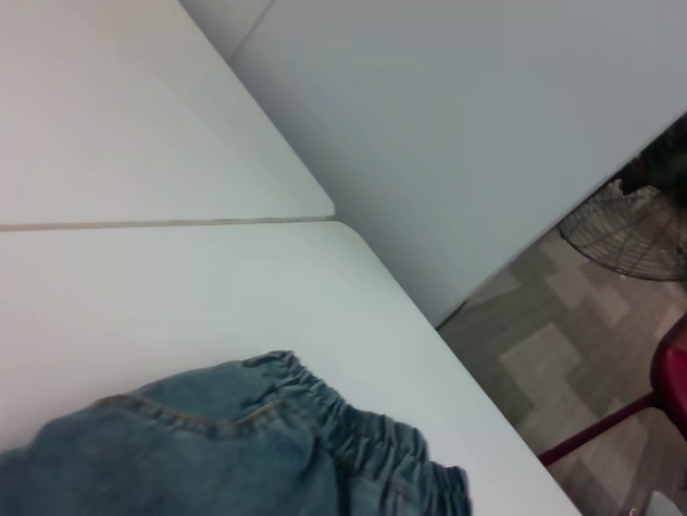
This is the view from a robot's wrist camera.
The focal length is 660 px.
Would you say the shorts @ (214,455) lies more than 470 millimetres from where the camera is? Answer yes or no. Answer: no
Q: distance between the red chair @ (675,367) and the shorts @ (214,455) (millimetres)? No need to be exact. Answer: 1103 millimetres
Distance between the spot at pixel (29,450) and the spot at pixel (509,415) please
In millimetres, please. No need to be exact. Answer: 1997 millimetres
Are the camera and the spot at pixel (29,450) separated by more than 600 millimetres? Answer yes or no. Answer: no
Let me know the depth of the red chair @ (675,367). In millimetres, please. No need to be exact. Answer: 1178 millimetres
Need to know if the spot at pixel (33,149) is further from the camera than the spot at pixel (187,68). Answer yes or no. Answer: no
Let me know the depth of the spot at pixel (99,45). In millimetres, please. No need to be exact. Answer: 577 millimetres
